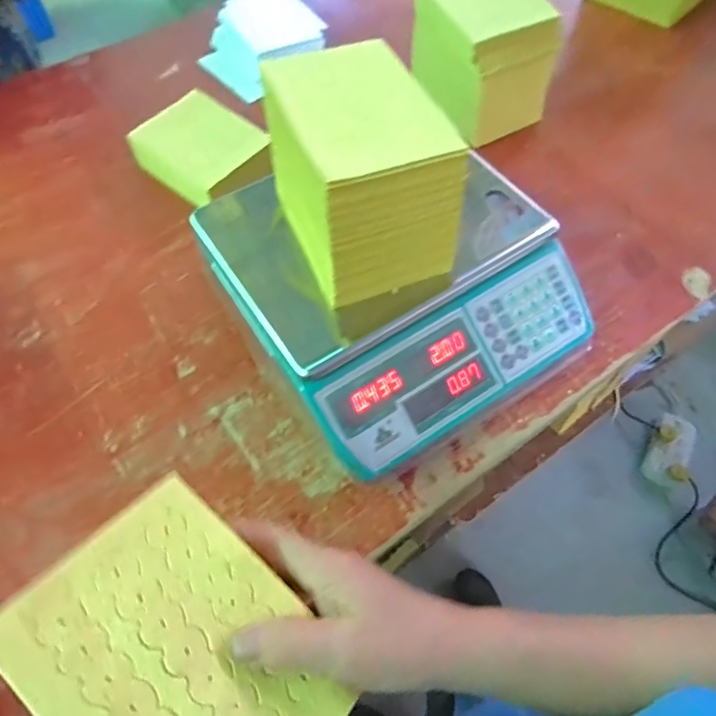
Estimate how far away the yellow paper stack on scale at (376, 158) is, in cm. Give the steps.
Edges: (345, 44), (395, 292)
True size ≈ 22.1 cm
Size in pixels = √((395 − 345)² + (292 − 44)²) = 253 px
Focal length ≈ 510 px
Depth = focal length × true size / size in pixels = 510 × 22.1 / 253 = 44.5 cm
